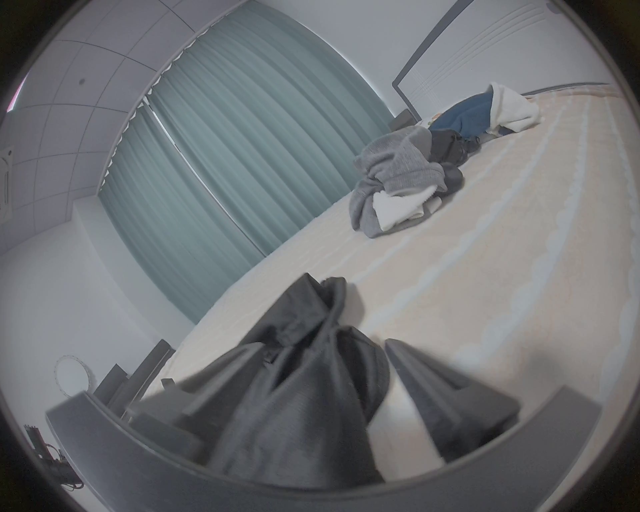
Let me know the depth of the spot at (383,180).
about 23.3 cm
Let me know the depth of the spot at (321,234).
about 57.2 cm
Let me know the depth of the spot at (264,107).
about 113.5 cm
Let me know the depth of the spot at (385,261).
about 20.3 cm
